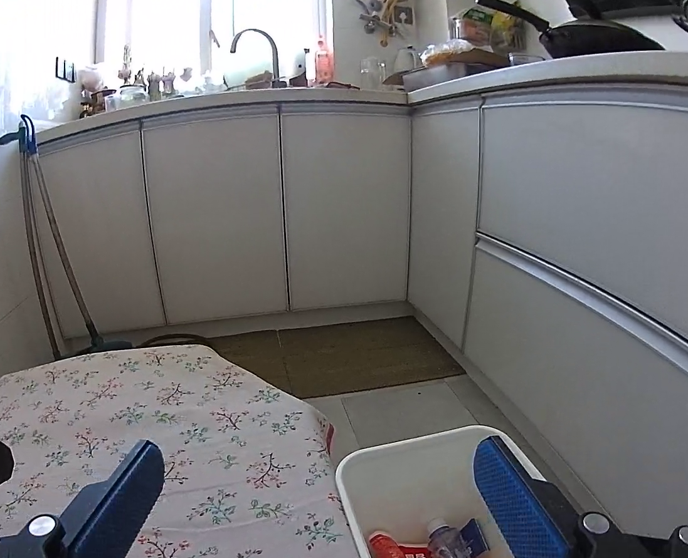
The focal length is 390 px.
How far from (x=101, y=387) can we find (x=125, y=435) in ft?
0.418

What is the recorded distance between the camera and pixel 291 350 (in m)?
1.151

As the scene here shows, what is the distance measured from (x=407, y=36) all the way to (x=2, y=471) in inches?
75.81

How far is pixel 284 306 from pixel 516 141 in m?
0.843

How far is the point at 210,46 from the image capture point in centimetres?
144.3

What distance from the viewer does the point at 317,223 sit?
1161 millimetres

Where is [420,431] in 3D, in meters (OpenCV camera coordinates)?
(0.176, 0.337, 0.807)

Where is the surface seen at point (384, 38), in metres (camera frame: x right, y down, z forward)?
(0.196, -1.109, 1.514)

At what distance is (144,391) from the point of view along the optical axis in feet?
1.653

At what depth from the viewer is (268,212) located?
1.115m

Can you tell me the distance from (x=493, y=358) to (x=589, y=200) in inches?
17.37

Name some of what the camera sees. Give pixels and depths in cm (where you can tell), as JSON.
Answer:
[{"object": "mop handle", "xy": [35, 260], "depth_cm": 79.7}, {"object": "table", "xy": [202, 486], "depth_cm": 34.9}, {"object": "clear plastic bottle", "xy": [449, 549]}, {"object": "brown mat", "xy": [346, 355], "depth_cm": 112.4}]

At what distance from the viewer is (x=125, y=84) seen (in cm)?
127.3

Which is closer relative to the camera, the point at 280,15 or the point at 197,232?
the point at 197,232

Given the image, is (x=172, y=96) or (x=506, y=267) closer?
(x=506, y=267)

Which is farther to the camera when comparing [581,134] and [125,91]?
[125,91]

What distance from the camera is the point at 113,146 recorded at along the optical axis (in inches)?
36.60

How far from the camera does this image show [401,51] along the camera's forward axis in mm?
1454
